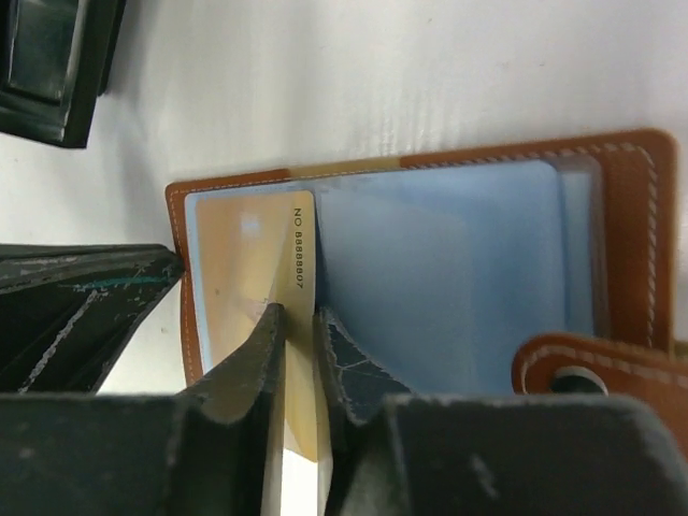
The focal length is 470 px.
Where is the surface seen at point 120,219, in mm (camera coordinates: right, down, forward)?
(-98, -17, 196)

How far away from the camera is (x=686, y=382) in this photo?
0.335 feet

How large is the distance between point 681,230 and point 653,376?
0.033m

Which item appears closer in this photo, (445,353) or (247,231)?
(445,353)

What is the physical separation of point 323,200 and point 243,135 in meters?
0.039

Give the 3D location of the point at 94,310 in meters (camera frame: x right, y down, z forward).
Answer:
(-0.084, 0.018, 0.150)

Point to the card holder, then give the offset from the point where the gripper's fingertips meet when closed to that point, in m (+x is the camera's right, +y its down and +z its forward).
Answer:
[626,215], offset (0.077, -0.027, -0.040)

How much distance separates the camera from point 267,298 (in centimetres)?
15.6

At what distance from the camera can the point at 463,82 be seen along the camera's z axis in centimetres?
12.2

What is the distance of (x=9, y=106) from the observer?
0.465 ft

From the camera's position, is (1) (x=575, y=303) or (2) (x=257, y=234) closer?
(1) (x=575, y=303)

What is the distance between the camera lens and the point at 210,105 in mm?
160

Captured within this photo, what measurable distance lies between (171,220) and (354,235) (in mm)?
83

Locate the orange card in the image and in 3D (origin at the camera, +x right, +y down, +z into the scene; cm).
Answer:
(244, 270), at (-3.5, 0.4, 15.9)

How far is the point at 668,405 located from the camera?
104 millimetres

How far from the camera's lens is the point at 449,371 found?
0.131 meters

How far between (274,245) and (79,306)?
6.7 centimetres

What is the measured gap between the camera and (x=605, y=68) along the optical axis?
0.108 meters
